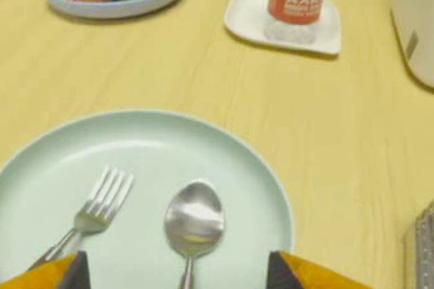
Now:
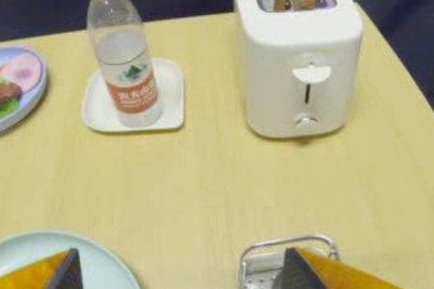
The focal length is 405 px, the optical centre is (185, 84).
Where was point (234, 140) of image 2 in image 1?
[392, 83]
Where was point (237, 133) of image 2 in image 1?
[395, 77]
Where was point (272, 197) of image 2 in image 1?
[428, 142]
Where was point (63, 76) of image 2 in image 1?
out of view
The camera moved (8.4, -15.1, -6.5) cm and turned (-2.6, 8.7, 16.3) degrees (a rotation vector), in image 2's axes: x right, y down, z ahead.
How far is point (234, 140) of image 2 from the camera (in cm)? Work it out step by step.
In image 1: (392, 83)
Lens distortion: too large to triangulate
Estimated depth ≈ 48.1 cm
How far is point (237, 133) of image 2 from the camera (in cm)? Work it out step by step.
In image 1: (395, 77)
Lens distortion: too large to triangulate
Estimated depth ≈ 48.9 cm
